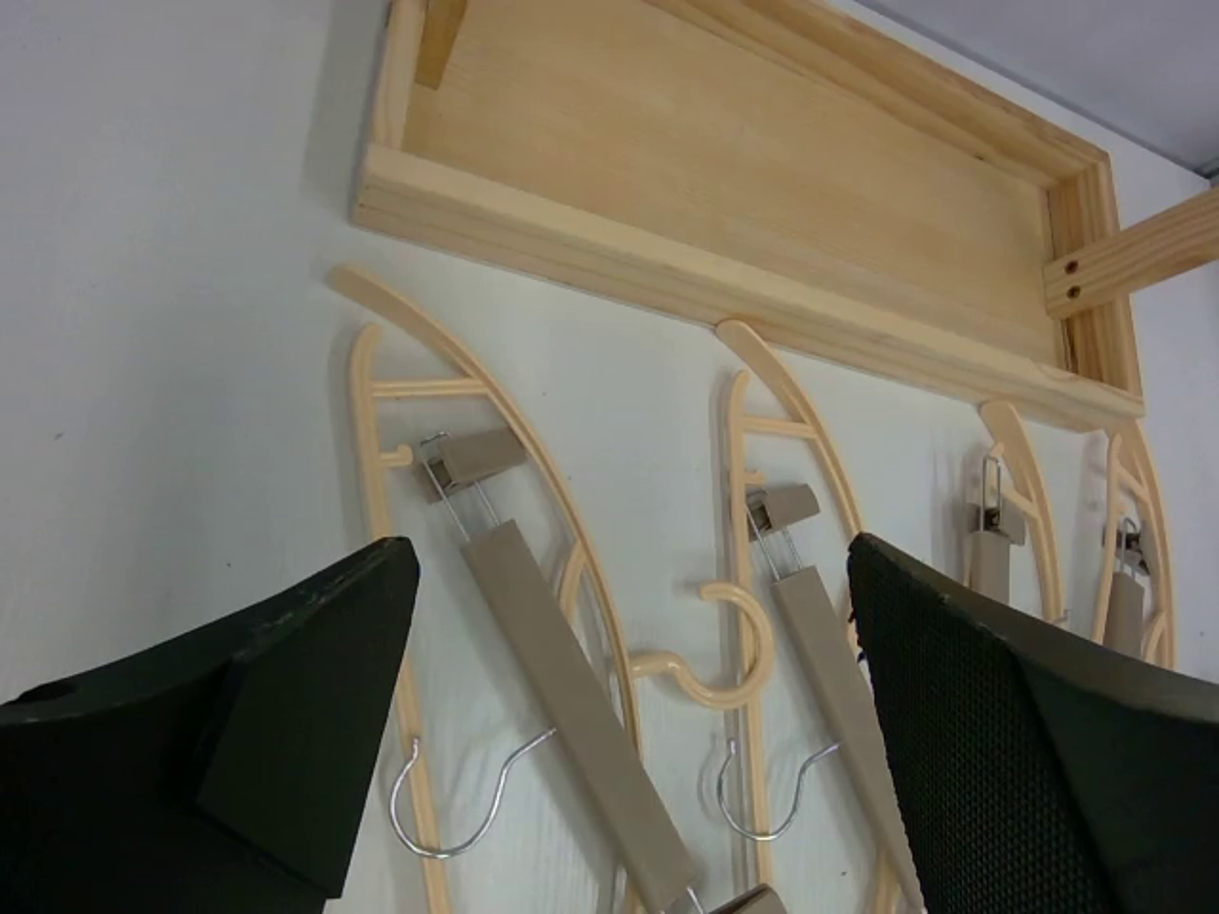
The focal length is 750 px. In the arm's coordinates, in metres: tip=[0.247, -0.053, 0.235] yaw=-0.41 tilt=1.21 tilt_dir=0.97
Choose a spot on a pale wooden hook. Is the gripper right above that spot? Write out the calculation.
Pale wooden hook: pixel (764, 657)
Spot straight below the gripper: (416, 627)
Error right in the image ≈ 0.186 m
Error up in the image ≈ -0.011 m
Image right, in the arm's axes = (cos(yaw), sin(yaw)) = (cos(-0.41), sin(-0.41)) = (0.917, -0.399)
Image up, in the arm's axes = (-sin(yaw), cos(yaw)) = (0.399, 0.917)
Move = error right · image right + error up · image up = 0.186 · (0.917, -0.399) + (-0.011) · (0.399, 0.917) = (0.166, -0.084) m
Target = tip + move = (0.247, -0.053) + (0.166, -0.084) = (0.413, -0.137) m
Length of the move = √(0.166² + (-0.084)²) = 0.186 m
Lined up (within 0.02 m)? 0.186 ≥ 0.02, so no
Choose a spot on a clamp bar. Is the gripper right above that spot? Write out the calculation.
Clamp bar: pixel (562, 676)
Spot straight below the gripper: (416, 627)
Error right in the image ≈ 0.063 m
Error up in the image ≈ -0.022 m
Image right, in the arm's axes = (cos(yaw), sin(yaw)) = (cos(-0.41), sin(-0.41)) = (0.917, -0.399)
Image up, in the arm's axes = (-sin(yaw), cos(yaw)) = (0.399, 0.917)
Move = error right · image right + error up · image up = 0.063 · (0.917, -0.399) + (-0.022) · (0.399, 0.917) = (0.049, -0.045) m
Target = tip + move = (0.247, -0.053) + (0.049, -0.045) = (0.296, -0.098) m
Length of the move = √(0.049² + (-0.045)²) = 0.067 m
Lined up (within 0.02 m)? 0.067 ≥ 0.02, so no
